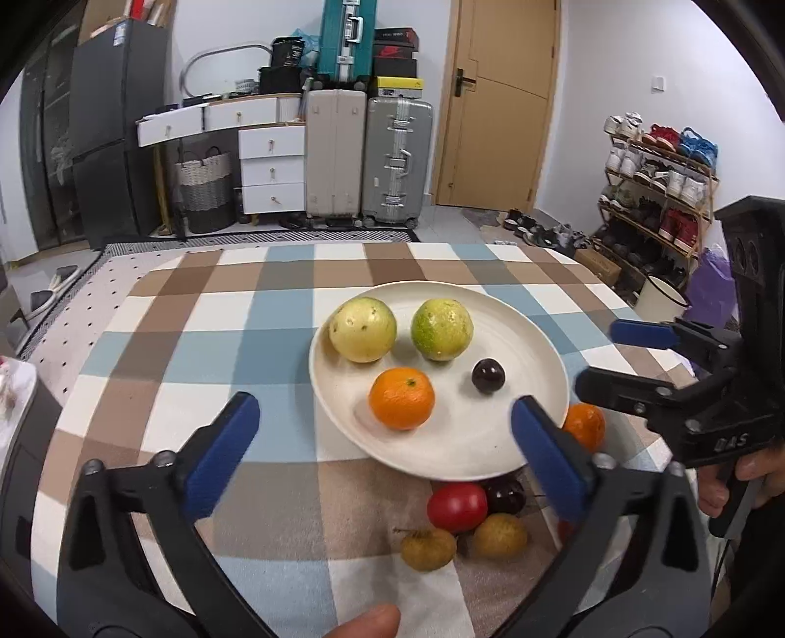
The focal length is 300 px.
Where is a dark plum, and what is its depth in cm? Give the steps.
Pixel: (488, 375)
Edge pixels: (474, 385), (502, 366)
Size in the image = √((502 − 474)² + (385 − 366)²) = 34 px
True size ≈ 2.8 cm
Depth = focal length × true size / size in the image = 300 × 2.8 / 34 = 24.7 cm
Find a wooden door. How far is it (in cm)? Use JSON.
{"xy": [495, 98], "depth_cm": 190.4}
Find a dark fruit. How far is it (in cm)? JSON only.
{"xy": [505, 494], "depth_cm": 15.3}
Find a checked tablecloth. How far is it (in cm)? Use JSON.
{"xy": [221, 319], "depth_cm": 30.1}
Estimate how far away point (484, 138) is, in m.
2.13
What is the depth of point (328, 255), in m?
0.44
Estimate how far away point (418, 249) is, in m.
0.48
